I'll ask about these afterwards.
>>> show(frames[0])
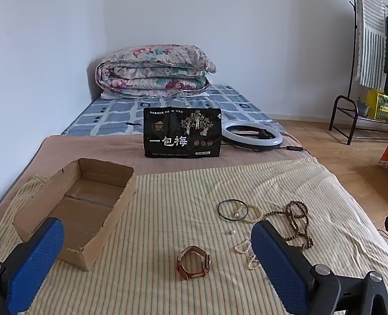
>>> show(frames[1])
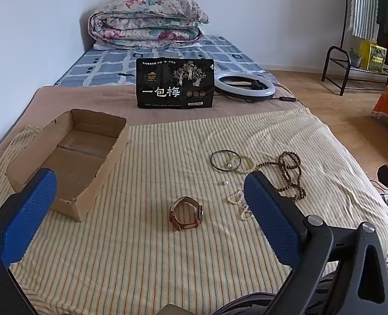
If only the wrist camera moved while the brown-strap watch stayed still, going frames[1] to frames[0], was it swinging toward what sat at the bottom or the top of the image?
The top.
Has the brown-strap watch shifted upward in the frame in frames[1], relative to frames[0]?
Yes.
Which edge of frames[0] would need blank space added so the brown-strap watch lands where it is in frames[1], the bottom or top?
Bottom.
